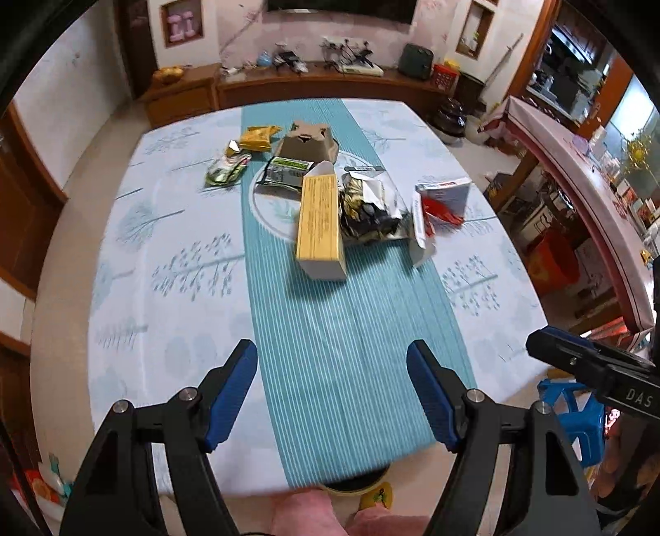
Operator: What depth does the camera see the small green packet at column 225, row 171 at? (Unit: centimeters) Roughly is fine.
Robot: Roughly 33 centimeters.
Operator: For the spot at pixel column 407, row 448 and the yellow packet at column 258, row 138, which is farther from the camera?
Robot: I think the yellow packet at column 258, row 138.
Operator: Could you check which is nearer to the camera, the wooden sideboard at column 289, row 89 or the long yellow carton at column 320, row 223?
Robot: That would be the long yellow carton.
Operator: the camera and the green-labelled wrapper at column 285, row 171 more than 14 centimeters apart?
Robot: Yes.
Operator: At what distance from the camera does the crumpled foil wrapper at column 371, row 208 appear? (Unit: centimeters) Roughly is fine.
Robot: Roughly 25 centimeters from the viewpoint.
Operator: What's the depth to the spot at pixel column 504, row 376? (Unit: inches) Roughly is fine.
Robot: Roughly 10 inches.
